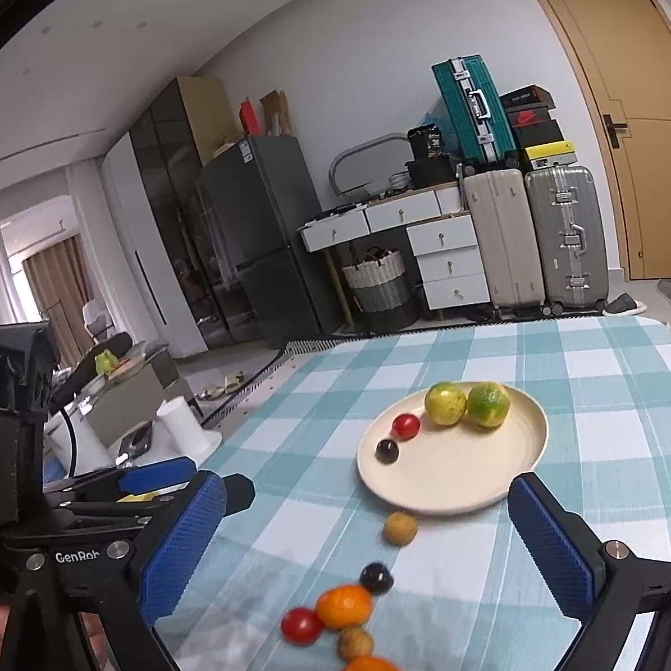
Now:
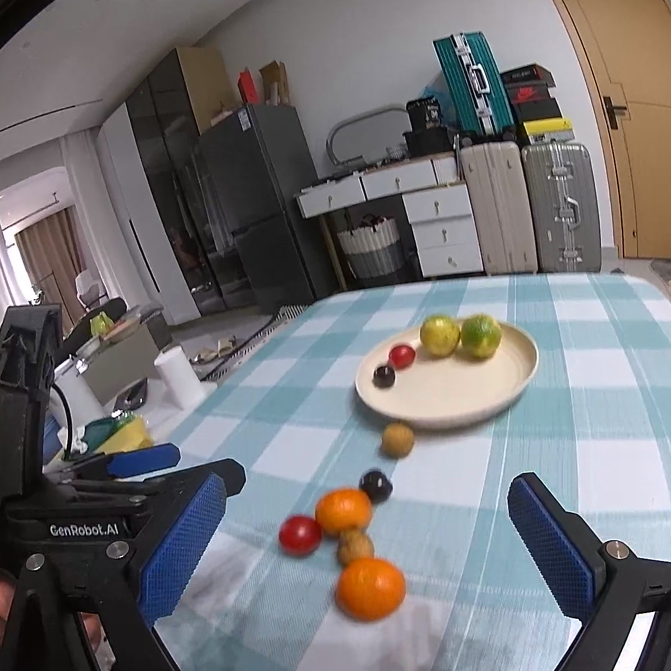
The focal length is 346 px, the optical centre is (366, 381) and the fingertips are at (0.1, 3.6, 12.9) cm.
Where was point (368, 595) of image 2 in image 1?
out of view
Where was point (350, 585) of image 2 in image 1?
out of view
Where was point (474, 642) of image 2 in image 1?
out of view
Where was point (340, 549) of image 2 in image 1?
[340, 646]
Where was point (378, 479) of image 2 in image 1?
[378, 573]
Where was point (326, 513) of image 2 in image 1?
[326, 611]
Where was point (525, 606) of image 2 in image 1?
out of view
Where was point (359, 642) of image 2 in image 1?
out of view
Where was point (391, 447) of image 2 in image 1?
[393, 536]
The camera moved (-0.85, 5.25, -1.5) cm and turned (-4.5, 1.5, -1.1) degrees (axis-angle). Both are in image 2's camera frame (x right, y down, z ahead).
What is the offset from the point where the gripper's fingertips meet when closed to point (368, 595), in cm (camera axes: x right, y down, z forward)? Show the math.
Match in image 1: out of view, so can't triangulate
Depth by eye ~ 17.4 cm
Right of the camera ~ 0.1 cm
Down from the camera ~ 12.5 cm
From the fingertips = (right, down, depth) - fingertips = (0.1, 12.5, 17.4) - (0.1, 3.6, 12.9) = (0.0, 8.9, 4.5) cm
Between the fingers? no
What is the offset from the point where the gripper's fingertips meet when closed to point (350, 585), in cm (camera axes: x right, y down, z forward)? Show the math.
Match in image 1: out of view, so can't triangulate
Depth by eye ~ 17.9 cm
Right of the camera ~ -0.9 cm
Down from the camera ~ 12.1 cm
From the fingertips = (right, down, depth) - fingertips = (-0.9, 12.1, 17.9) - (0.1, 3.6, 12.9) = (-1.0, 8.5, 5.0) cm
Between the fingers? no
